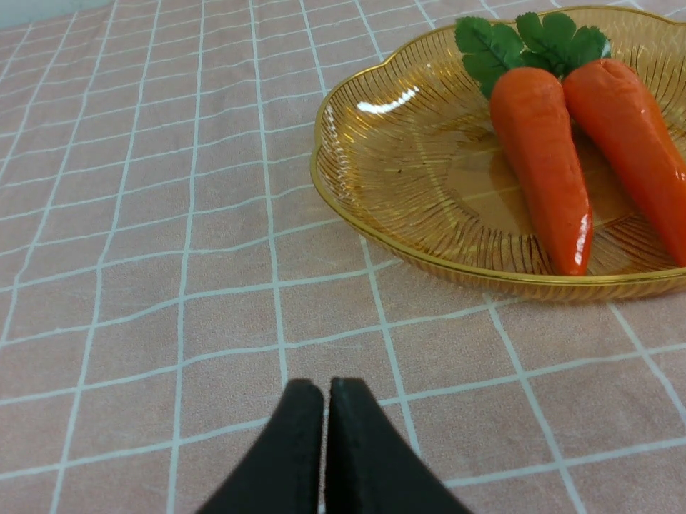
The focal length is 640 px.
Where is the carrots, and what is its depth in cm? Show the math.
Location: (538, 161)
Endpoints: (517, 179), (580, 164)
Size in the image = sqrt((580 - 517)**2 + (179 - 164)**2) = 65 px
True size ~ 3.1 cm
Distance from the camera = focal length * true size / size in the image = 640 * 3.1 / 65 = 30.5 cm
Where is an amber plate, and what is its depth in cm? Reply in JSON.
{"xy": [393, 164], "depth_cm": 37.6}
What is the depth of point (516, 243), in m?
0.312
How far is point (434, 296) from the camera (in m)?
0.298
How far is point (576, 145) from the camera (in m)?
0.349
